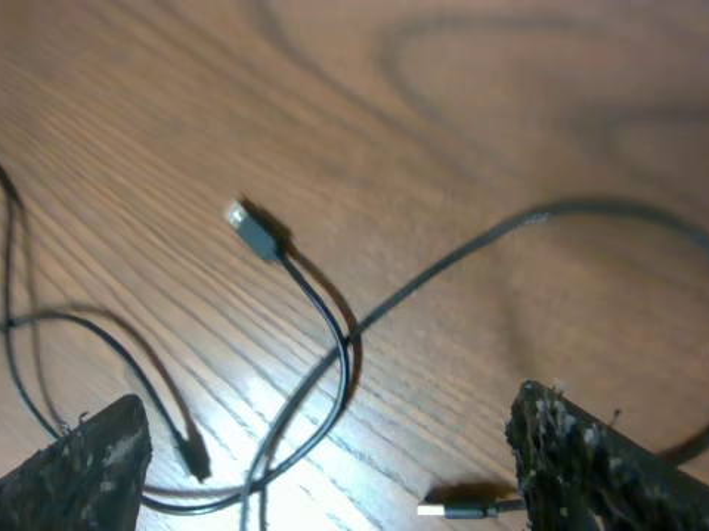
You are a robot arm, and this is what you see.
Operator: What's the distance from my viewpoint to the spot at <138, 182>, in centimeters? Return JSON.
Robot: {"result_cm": 29.3}
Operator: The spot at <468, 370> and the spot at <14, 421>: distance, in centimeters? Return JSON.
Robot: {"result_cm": 30.2}
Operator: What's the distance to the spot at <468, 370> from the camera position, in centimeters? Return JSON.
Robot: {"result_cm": 23.6}
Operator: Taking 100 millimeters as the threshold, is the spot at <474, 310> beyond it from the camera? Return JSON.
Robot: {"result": true}
